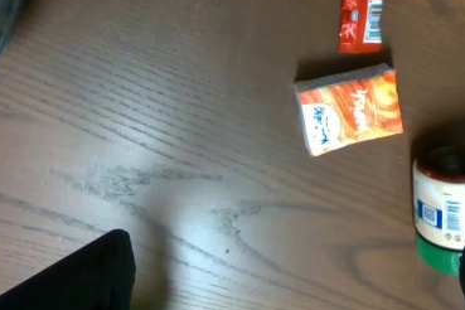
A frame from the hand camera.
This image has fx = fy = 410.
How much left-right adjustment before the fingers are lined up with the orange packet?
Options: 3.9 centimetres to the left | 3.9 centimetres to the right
3.9 centimetres to the right
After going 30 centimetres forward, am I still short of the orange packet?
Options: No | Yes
No
